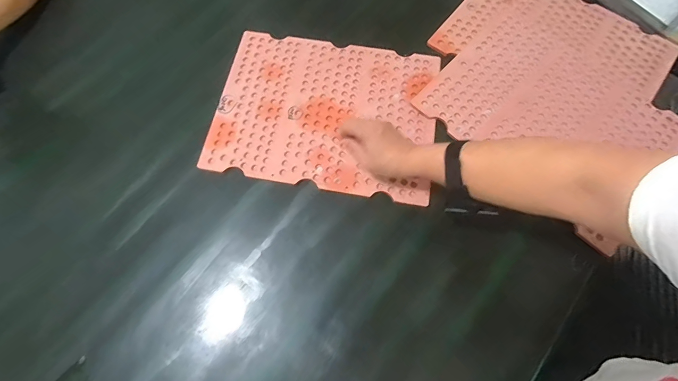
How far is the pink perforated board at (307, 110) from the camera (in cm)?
63.4
